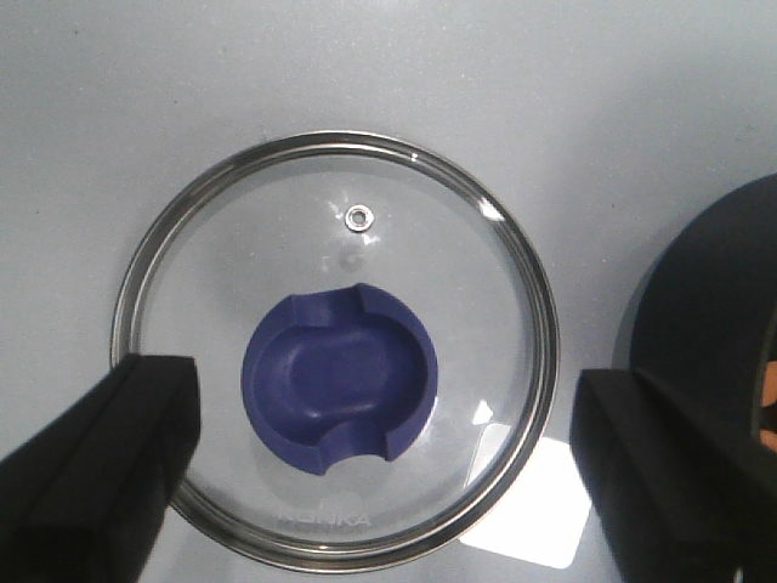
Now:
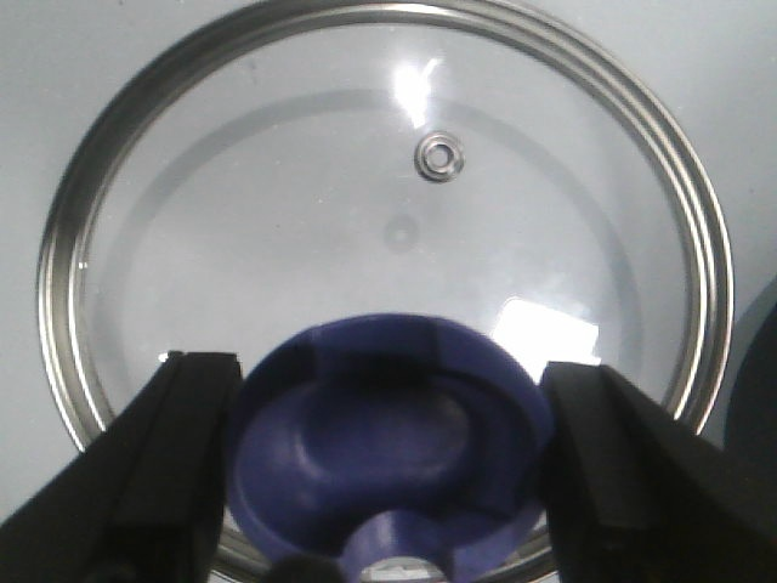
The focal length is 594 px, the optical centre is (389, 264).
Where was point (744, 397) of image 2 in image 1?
[637, 359]
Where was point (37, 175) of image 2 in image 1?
[94, 217]
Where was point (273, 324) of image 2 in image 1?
hidden
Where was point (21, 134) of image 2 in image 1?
[85, 187]
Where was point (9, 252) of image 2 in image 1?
[67, 277]
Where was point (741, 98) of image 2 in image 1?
[595, 143]
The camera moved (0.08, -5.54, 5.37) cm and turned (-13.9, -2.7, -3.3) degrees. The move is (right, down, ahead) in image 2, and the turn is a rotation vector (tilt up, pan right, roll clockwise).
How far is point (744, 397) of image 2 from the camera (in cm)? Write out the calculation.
Same point in image 1: (637, 359)
Lens distortion: small
Corrected for the turn = (637, 359) rotated by (13.9, 2.7, 3.3) degrees = (666, 230)
Disparity in y = 230 - 397 = -167 px
Pixels from centre = 230 - 264 = -34 px
Depth = (focal length * move down - pixels from centre * move ahead) / disparity = (594 * (-5.54) - (-34) * 5.37) / (-167) = (-3290.76 - (-182.58)) / (-167) = -3108.18 / (-167) = 18.6 cm
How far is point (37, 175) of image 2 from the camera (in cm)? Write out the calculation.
Same point in image 1: (94, 217)
Lens distortion: small
Corrected for the turn = (94, 217) rotated by (13.9, 2.7, 3.3) degrees = (121, 52)
Disparity in y = 52 - 175 = -123 px
Pixels from centre = 52 - 264 = -212 px
Depth = (focal length * move down - pixels from centre * move ahead) / disparity = (594 * (-5.54) - (-212) * 5.37) / (-123) = (-3290.76 - (-1138.44)) / (-123) = -2152.32 / (-123) = 17.5 cm
